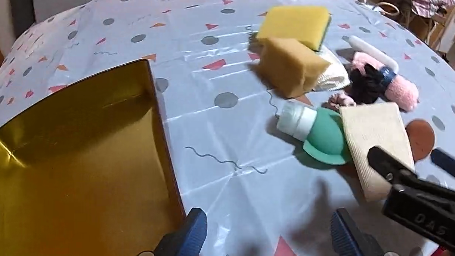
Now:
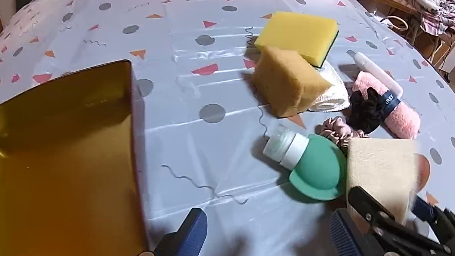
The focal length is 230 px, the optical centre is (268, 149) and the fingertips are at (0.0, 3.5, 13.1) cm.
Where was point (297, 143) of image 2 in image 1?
[306, 116]
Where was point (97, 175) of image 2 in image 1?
[125, 165]
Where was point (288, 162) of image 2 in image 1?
[300, 134]
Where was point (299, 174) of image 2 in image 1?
[312, 143]
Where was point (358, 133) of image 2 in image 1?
[360, 105]
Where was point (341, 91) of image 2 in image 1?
[340, 70]
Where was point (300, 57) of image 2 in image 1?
[299, 43]
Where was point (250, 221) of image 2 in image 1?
[272, 187]
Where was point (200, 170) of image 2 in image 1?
[221, 148]
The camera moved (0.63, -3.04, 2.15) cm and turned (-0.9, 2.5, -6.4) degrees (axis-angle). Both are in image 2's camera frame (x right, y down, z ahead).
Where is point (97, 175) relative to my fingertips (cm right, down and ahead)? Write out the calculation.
In image 1: (125, 165)
Lens distortion: too large to triangulate
Depth by eye: about 17.6 cm
Right of the camera: about -16.4 cm
Down from the camera: about 2.5 cm
From the fingertips = (right, down, depth) - fingertips = (-16.4, 2.5, 17.6) - (0.0, 3.5, 13.1) = (-16.4, -1.0, 4.5) cm
Between the fingers? no
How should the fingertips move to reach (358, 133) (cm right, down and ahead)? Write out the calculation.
In image 1: (360, 105)
Lens distortion: too large to triangulate
Depth by eye: about 26.4 cm
Right of the camera: about 11.0 cm
Down from the camera: about -2.0 cm
From the fingertips = (right, down, depth) - fingertips = (11.0, -2.0, 26.4) - (0.0, 3.5, 13.1) = (11.0, -5.5, 13.3) cm
Between the fingers? no
